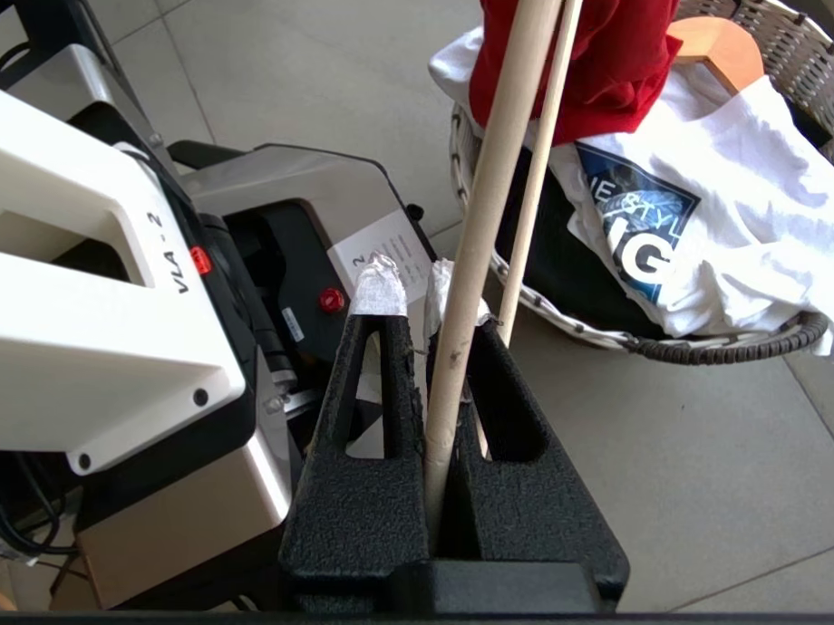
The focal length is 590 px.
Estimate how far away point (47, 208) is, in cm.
32.7
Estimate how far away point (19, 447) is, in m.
0.336
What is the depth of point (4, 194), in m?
0.298
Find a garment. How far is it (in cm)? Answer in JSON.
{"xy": [742, 234], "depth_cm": 48.8}
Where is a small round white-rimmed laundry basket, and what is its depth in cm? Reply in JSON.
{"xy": [810, 69], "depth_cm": 53.8}
